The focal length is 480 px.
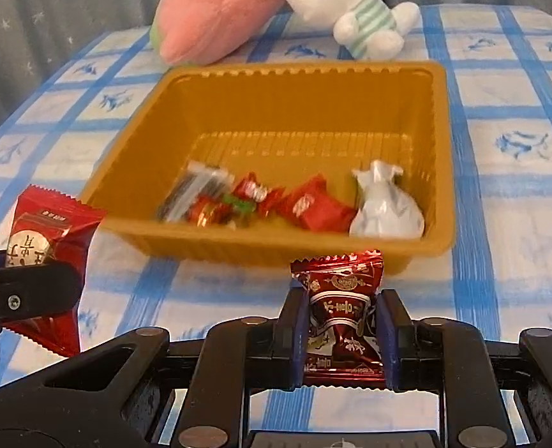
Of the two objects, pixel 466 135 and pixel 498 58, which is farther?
pixel 498 58

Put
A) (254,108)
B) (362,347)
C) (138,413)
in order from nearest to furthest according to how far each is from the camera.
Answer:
(138,413) < (362,347) < (254,108)

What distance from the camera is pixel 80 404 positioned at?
0.216 feet

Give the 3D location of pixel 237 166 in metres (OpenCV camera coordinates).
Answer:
(-0.036, -0.052, 0.436)

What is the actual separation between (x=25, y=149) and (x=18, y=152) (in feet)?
0.037

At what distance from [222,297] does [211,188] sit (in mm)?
100

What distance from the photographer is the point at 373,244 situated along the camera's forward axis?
0.270 m

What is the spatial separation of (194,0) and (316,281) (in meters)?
0.492

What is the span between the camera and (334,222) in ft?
1.122

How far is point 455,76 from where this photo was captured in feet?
1.629

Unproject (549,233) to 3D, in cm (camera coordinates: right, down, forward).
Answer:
(20.5, 1.1, 31.8)

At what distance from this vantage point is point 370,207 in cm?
33.0

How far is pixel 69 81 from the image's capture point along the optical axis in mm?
666

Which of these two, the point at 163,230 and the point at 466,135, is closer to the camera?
the point at 163,230

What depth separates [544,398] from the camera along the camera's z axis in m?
0.067

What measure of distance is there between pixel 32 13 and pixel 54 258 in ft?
3.010

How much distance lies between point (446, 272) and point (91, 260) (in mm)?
285

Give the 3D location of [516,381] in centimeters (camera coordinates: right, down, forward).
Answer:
(4.5, 3.2, 8.1)

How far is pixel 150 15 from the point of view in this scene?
80.7cm

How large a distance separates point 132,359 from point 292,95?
14.92 inches

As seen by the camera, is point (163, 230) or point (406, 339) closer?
point (406, 339)

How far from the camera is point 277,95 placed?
0.436 m

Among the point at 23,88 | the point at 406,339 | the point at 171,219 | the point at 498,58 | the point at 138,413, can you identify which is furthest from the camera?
the point at 23,88
